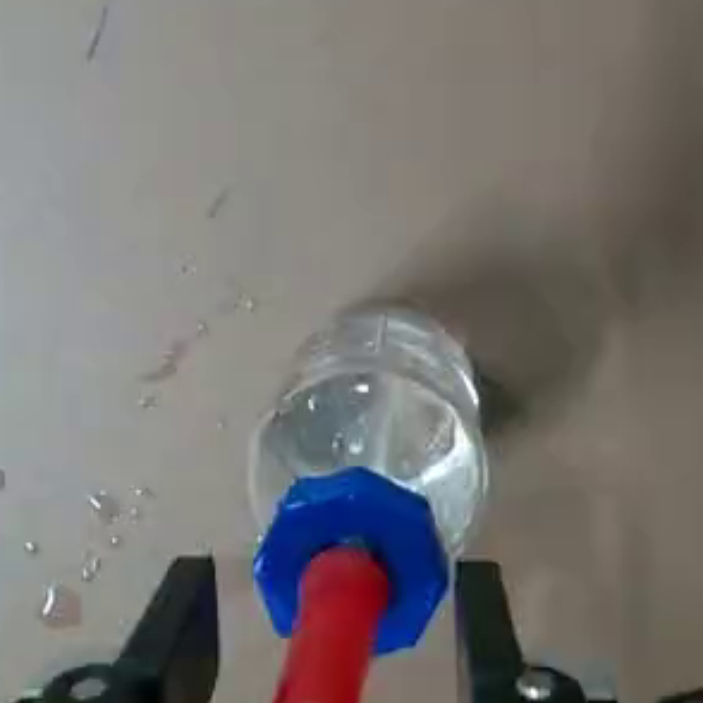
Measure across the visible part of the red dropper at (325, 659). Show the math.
True size: about 1.3 cm
Endpoints: (289, 649), (364, 671)
Size in pixels = sqrt((364 - 289)^2 + (671 - 649)^2) = 78 px
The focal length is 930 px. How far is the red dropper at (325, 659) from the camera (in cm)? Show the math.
Distance from the camera = focal length * true size / size in pixels = 930 * 1.3 / 78 = 15.5 cm
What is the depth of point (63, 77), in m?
0.257
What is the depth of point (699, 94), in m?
0.254
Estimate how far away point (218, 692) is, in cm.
29.6
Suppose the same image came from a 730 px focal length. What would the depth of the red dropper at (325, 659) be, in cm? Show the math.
Distance from the camera = focal length * true size / size in pixels = 730 * 1.3 / 78 = 12.2 cm
